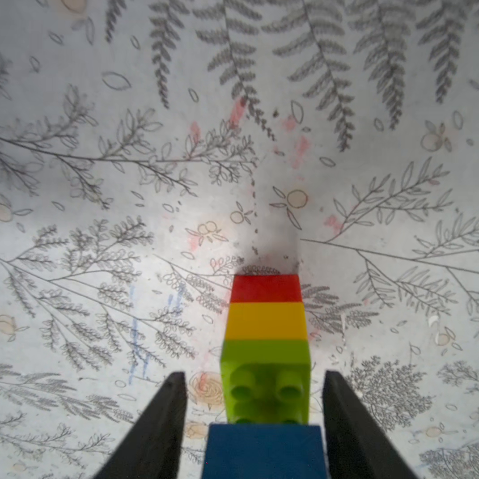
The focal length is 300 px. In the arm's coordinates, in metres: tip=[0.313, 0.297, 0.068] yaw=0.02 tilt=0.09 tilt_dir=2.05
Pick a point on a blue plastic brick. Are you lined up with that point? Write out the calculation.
Blue plastic brick: pixel (253, 454)
Going straight down, the gripper lands at: (255, 388)
Offset right in the picture ≈ 0.000 m
Offset up in the picture ≈ -0.002 m
Picture right, in the arm's axes = (cos(yaw), sin(yaw)) = (cos(0.02), sin(0.02)) = (1.000, 0.020)
Picture up, in the arm's axes = (-sin(yaw), cos(yaw)) = (-0.020, 1.000)
Move = offset right × picture right + offset up × picture up = 0.000 × (1.000, 0.020) + (-0.002) × (-0.020, 1.000) = (0.000, -0.002) m
Goal = tip + move = (0.313, 0.297) + (0.000, -0.002) = (0.313, 0.295) m
Distance to move = √(0.000² + (-0.002)²) = 0.002 m
Lined up (within 0.02 m)? 0.002 < 0.02, so yes
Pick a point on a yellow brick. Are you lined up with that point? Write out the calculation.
Yellow brick: pixel (256, 320)
Going straight down, the gripper lands at: (255, 388)
Offset right in the picture ≈ -0.001 m
Offset up in the picture ≈ 0.002 m
Picture right, in the arm's axes = (cos(yaw), sin(yaw)) = (cos(0.02), sin(0.02)) = (1.000, 0.020)
Picture up, in the arm's axes = (-sin(yaw), cos(yaw)) = (-0.020, 1.000)
Move = offset right × picture right + offset up × picture up = -0.001 × (1.000, 0.020) + 0.002 × (-0.020, 1.000) = (-0.001, 0.002) m
Goal = tip + move = (0.313, 0.297) + (-0.001, 0.002) = (0.312, 0.299) m
Distance to move = √((-0.001)² + 0.002²) = 0.002 m
Lined up (within 0.02 m)? 0.002 < 0.02, so yes
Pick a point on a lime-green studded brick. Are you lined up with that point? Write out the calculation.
Lime-green studded brick: pixel (265, 368)
Going straight down, the gripper lands at: (255, 388)
Offset right in the picture ≈ 0.003 m
Offset up in the picture ≈ -0.001 m
Picture right, in the arm's axes = (cos(yaw), sin(yaw)) = (cos(0.02), sin(0.02)) = (1.000, 0.020)
Picture up, in the arm's axes = (-sin(yaw), cos(yaw)) = (-0.020, 1.000)
Move = offset right × picture right + offset up × picture up = 0.003 × (1.000, 0.020) + (-0.001) × (-0.020, 1.000) = (0.003, -0.001) m
Goal = tip + move = (0.313, 0.297) + (0.003, -0.001) = (0.316, 0.296) m
Distance to move = √(0.003² + (-0.001)²) = 0.003 m
Lined up (within 0.02 m)? 0.003 < 0.02, so yes
